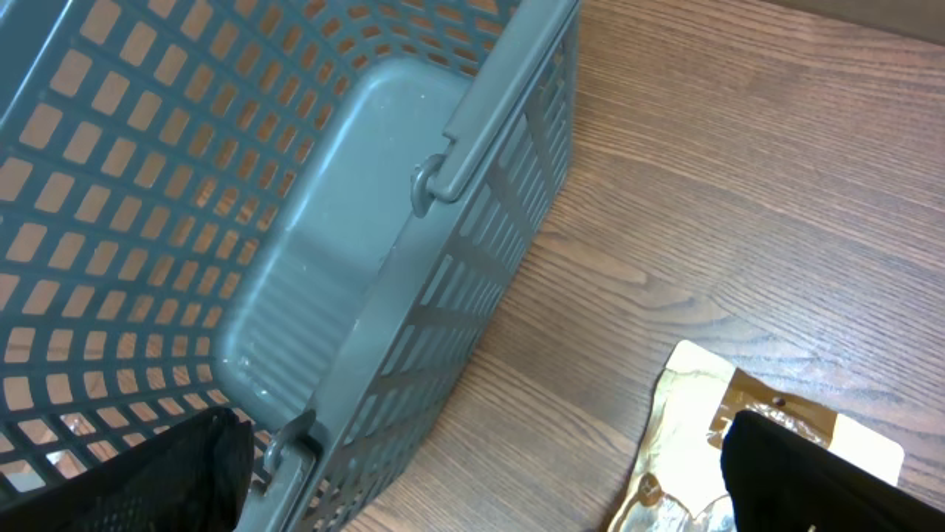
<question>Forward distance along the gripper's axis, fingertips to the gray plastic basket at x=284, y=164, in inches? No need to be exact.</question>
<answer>14 inches.</answer>
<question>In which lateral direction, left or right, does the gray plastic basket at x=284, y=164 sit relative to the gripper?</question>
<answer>Left.</answer>
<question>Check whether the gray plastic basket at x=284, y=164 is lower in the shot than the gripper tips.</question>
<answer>No.</answer>
